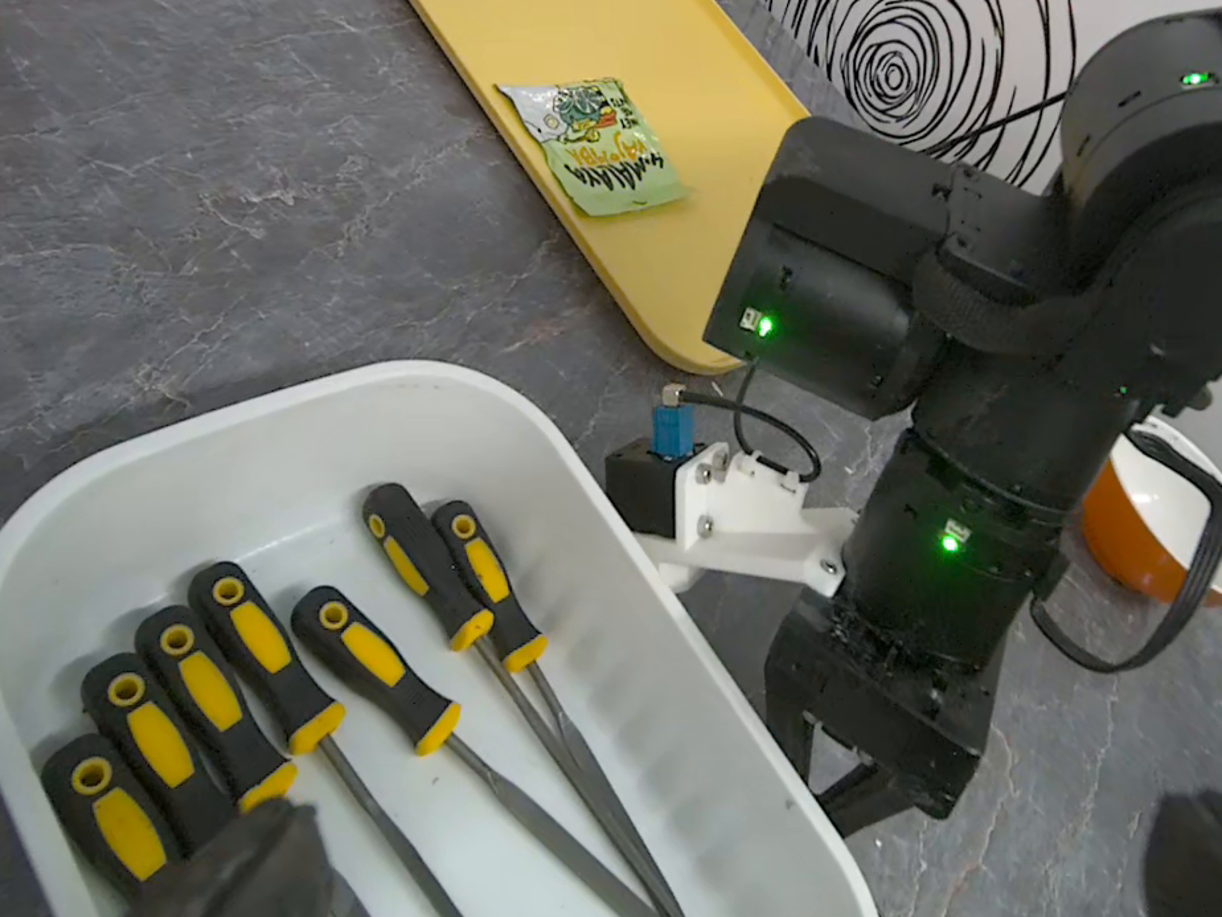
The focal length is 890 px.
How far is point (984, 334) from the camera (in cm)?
23.3
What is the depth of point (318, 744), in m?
0.267
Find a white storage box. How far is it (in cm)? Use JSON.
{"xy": [245, 482], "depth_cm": 27.5}
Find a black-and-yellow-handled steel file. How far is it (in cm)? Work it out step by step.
Pixel: (236, 614)
Edge pixels: (205, 568), (324, 739)
Size in pixels = √((324 - 205)² + (739 - 568)²) = 208 px
Actual size ≈ 6.1 cm
Depth = focal length × actual size / size in pixels = 890 × 6.1 / 208 = 26.1 cm
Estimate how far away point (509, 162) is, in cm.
48.8
